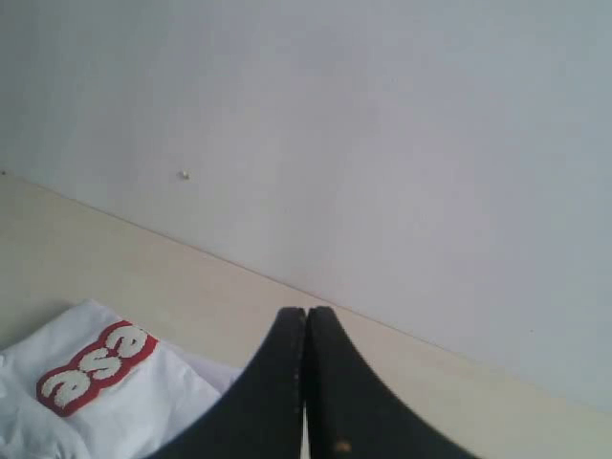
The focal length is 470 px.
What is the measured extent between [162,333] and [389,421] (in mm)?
592

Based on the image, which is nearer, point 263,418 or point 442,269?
point 263,418

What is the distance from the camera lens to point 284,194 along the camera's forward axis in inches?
27.07

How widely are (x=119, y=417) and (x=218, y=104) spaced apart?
1.350 feet

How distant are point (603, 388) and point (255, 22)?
648mm

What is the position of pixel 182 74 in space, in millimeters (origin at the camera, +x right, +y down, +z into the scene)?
(-173, -195, 670)

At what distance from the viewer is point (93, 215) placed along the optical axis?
0.844 meters

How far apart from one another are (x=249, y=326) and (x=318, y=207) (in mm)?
194

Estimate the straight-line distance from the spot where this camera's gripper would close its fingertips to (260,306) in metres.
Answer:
0.598

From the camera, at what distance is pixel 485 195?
1.858ft

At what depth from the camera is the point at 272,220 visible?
717 mm

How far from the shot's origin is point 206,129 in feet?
2.280

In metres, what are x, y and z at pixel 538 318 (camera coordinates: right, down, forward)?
(0.300, 0.137, 0.609)

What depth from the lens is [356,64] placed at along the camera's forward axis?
0.562 metres

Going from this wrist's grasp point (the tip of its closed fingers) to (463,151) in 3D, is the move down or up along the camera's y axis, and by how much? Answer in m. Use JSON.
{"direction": "up", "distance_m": 0.102}

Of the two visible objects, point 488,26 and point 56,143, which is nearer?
point 488,26

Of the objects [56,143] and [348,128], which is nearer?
[348,128]

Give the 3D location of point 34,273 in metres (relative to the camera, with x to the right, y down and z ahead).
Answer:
(-0.380, 0.088, 0.671)

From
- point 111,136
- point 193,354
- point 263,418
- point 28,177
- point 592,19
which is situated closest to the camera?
point 263,418

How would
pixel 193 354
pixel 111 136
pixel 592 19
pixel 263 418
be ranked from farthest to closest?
pixel 111 136
pixel 193 354
pixel 592 19
pixel 263 418

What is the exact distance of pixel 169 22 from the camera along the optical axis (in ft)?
2.108

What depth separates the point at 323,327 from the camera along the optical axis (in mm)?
103

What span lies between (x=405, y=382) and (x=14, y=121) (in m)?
0.801

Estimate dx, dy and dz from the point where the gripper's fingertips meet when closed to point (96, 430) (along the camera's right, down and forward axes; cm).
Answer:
(-19.0, 16.9, 31.6)

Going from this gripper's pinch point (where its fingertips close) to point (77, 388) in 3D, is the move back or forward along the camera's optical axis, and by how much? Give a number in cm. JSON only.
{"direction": "forward", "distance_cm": 34.7}

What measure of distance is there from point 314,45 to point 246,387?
0.546 m

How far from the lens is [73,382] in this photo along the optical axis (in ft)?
1.551
